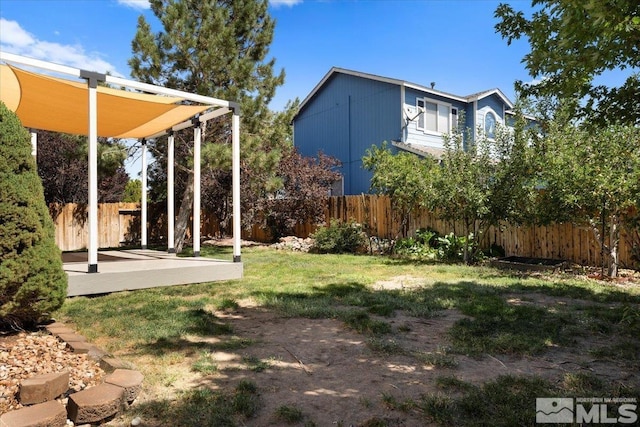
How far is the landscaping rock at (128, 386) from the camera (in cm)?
256.1
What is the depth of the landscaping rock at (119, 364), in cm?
290.5
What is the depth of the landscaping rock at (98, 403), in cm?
230.3
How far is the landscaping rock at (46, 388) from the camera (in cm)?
241.6
